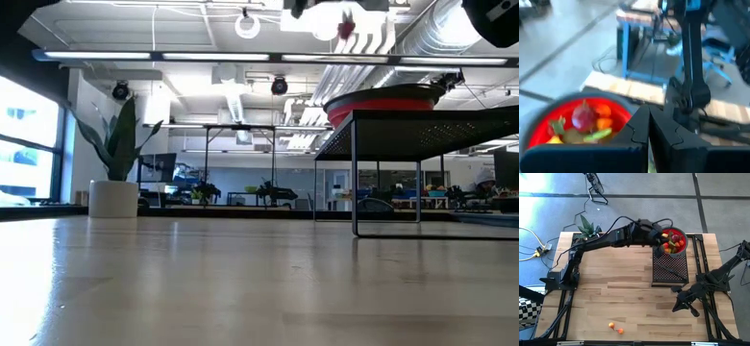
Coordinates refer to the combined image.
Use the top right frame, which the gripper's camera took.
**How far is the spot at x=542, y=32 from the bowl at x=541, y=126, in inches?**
My estimate is 120.4 inches.

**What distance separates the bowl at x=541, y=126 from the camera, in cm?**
It's roughly 26.8 centimeters from the lens.

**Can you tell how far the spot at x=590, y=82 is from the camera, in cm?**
About 66.0 centimeters from the camera.

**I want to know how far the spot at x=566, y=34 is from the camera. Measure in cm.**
277.1 centimeters.

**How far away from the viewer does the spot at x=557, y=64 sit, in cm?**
Estimated at 209.9 centimeters.

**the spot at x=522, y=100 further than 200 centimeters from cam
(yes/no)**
No

